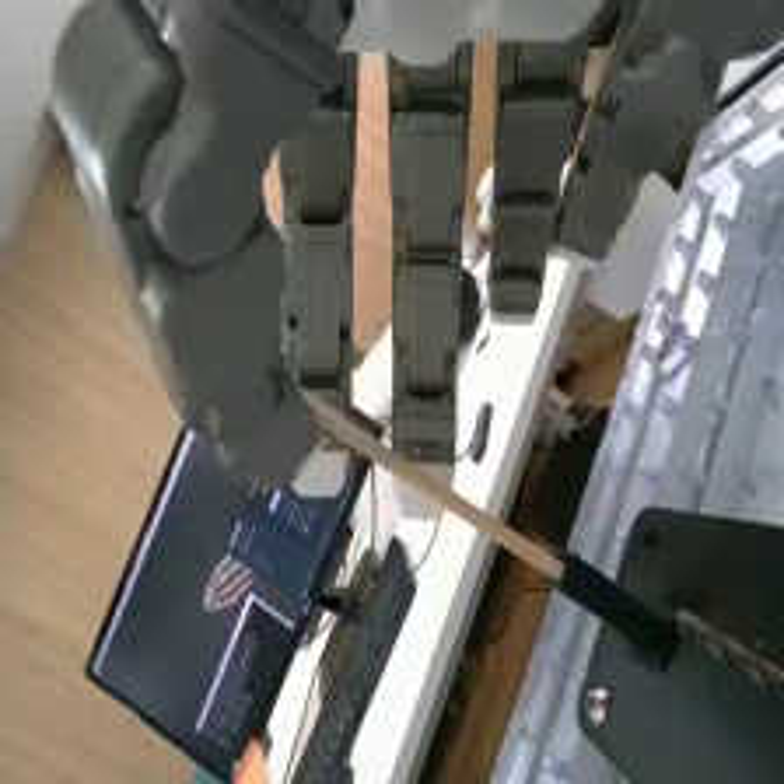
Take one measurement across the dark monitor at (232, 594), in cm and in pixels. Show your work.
Real size ≈ 32.6 cm
Endpoints: (135, 555), (307, 625)
Apparent size = √((307 - 135)² + (625 - 555)²) = 186 px
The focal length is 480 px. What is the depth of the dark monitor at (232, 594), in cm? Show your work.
Depth = focal length · real size / apparent size = 480 · 32.6 / 186 = 84.1 cm
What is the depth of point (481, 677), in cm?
190.9
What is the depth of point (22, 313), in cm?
241.1
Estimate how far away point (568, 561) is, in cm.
15.7
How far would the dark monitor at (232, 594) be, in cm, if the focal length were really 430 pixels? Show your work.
Depth = focal length · real size / apparent size = 430 · 32.6 / 186 = 75.4 cm
